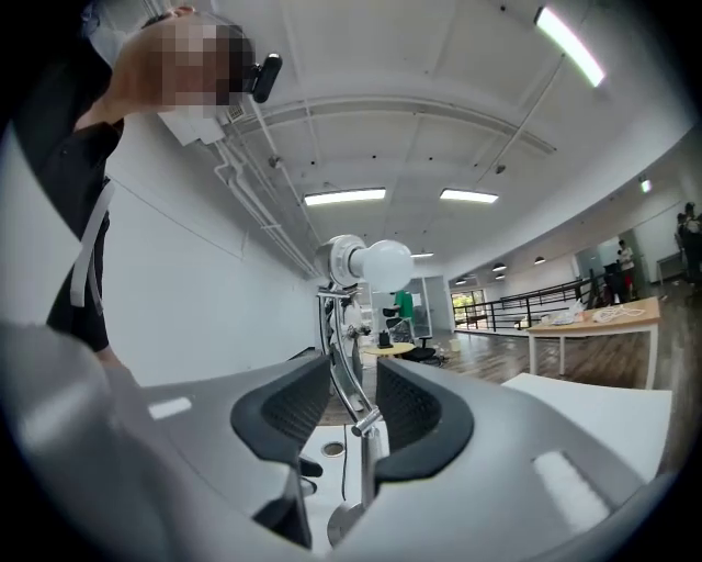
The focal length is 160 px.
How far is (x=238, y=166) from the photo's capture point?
154.3 centimetres

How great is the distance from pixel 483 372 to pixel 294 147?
4531mm

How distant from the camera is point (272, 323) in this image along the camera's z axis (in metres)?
3.318

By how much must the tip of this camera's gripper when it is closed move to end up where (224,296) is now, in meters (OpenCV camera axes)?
(-1.921, 0.251, 1.927)

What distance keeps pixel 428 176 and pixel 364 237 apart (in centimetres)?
306.1

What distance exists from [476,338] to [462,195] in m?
3.890

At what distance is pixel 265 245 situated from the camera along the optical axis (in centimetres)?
339.8

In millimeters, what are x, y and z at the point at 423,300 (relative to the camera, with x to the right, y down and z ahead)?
(2297, 809, 5295)

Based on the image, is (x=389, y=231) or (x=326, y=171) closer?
(x=326, y=171)

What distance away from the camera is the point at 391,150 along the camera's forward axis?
7.628 feet

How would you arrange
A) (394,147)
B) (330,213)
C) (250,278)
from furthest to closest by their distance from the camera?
1. (330,213)
2. (250,278)
3. (394,147)

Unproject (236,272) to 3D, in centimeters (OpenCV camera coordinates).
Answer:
(-195.6, -5.7, 235.6)

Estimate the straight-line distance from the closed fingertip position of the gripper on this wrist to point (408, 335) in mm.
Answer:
2818

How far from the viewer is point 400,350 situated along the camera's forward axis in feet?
5.465

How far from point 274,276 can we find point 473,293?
224.02 inches

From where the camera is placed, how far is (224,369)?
175.2 centimetres

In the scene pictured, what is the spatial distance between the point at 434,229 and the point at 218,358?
622.1 cm

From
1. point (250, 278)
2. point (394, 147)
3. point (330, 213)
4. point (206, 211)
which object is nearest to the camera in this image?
point (206, 211)

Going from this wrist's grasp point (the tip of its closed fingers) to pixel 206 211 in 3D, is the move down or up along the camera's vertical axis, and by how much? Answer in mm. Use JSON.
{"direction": "up", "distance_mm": 949}

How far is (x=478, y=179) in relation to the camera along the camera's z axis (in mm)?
2764

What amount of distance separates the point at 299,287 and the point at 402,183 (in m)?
4.233

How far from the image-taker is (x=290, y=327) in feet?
13.691

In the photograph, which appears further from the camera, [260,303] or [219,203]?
[260,303]

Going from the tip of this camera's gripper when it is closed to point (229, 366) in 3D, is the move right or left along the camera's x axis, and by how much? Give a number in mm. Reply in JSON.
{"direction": "left", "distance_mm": 1820}

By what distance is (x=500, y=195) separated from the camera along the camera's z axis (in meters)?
3.037

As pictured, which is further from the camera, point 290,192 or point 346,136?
point 290,192

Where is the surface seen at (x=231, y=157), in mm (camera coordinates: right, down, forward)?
(-1425, -1367, 1383)
